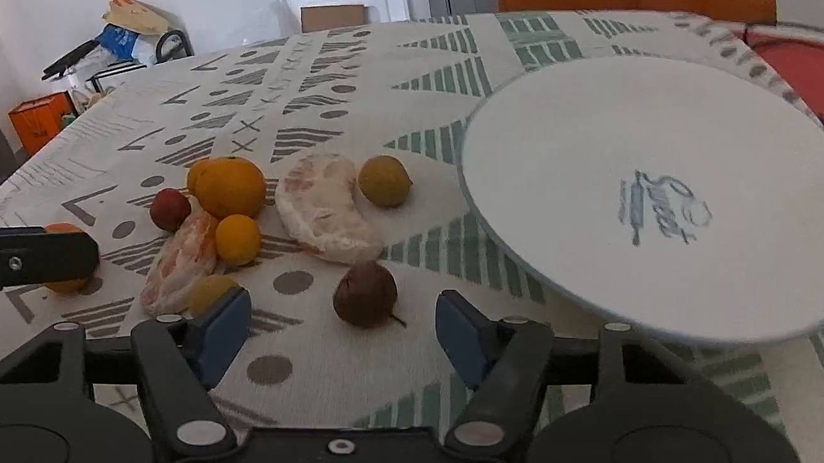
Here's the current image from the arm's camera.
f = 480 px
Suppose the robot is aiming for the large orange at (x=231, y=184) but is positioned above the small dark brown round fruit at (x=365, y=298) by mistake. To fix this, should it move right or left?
left
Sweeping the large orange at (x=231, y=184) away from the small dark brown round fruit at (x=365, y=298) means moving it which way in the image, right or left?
left
